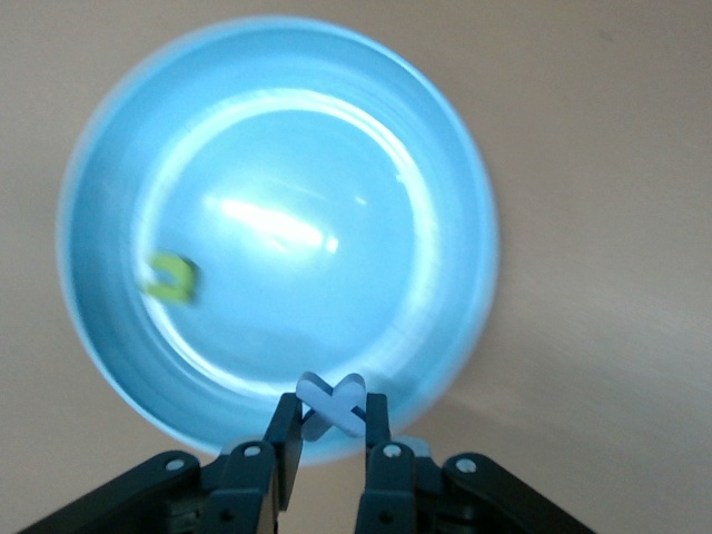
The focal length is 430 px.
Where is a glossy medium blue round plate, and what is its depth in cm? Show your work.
Position in the image: (278, 206)
Edge pixels: (59, 257), (492, 202)
Span in the image = √((492 − 59)² + (257 − 202)²) = 436 px
Actual span ≈ 19.9 cm
Distance from the camera = focal length × actual span ÷ span in the image = 430 × 19.9 ÷ 436 = 19.6 cm
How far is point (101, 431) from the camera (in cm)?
22.7
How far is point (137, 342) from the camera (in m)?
0.21
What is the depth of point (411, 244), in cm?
20.5
